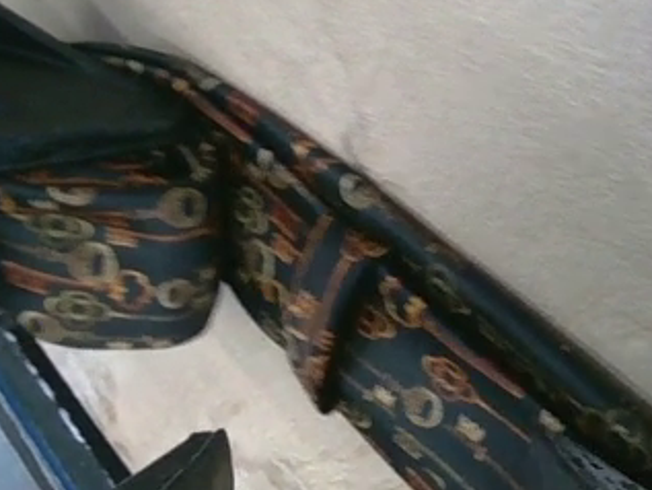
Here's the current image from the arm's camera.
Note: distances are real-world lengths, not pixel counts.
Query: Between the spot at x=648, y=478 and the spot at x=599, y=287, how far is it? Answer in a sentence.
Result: It comes to 0.031 meters.
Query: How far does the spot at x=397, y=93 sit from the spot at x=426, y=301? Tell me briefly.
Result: Estimated: 0.038 meters.
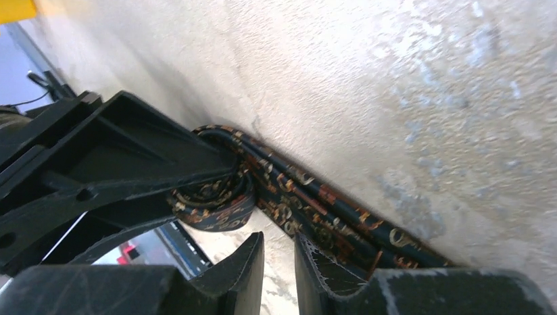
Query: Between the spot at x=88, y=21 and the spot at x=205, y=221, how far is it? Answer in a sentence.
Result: It comes to 0.246 meters.
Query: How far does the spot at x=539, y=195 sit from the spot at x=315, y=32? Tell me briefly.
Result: Estimated: 0.087 meters.
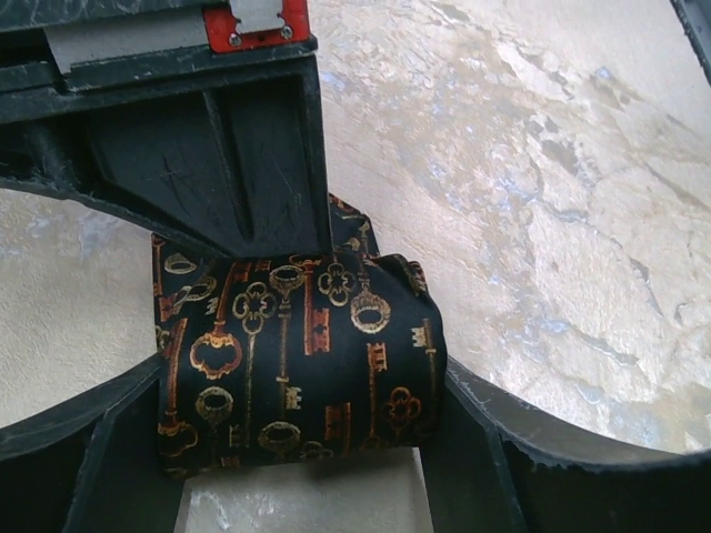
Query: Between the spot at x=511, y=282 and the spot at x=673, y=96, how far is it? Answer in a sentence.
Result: It comes to 0.167 meters.
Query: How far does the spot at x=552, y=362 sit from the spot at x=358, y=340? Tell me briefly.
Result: Estimated: 0.094 meters.
